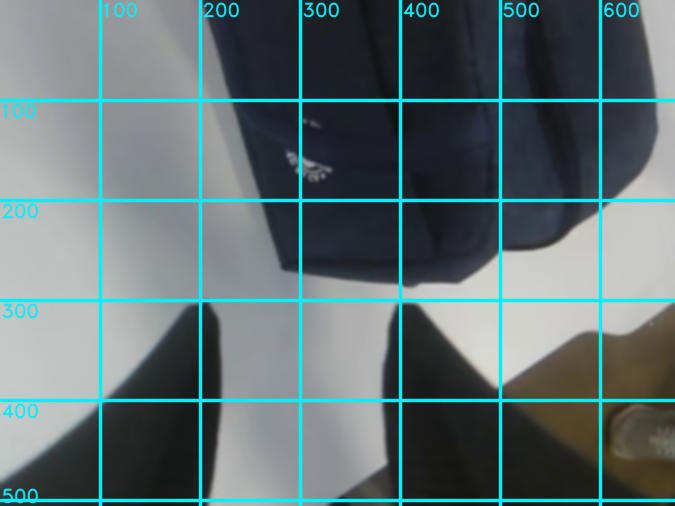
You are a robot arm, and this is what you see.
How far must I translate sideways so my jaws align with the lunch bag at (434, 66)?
Right by 0.056 meters.
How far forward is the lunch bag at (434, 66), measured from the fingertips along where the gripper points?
About 0.189 meters.
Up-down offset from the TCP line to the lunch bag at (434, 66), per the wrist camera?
Up by 0.012 meters.
